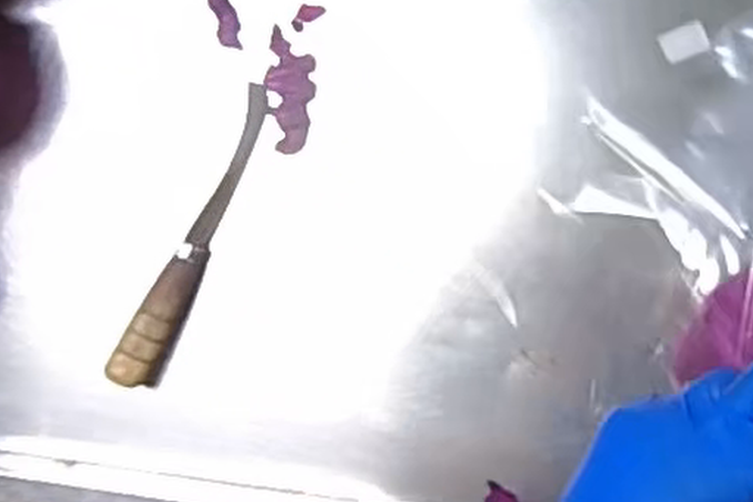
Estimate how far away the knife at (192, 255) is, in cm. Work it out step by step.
Edges: (267, 98), (118, 388)
Actual size across the line of sight ~ 20.6 cm
Size in pixels = sqrt((267 - 118)**2 + (388 - 98)**2) = 326 px
Focal length ~ 1010 px
Distance from the camera = focal length * actual size / size in pixels = 1010 * 20.6 / 326 = 63.8 cm
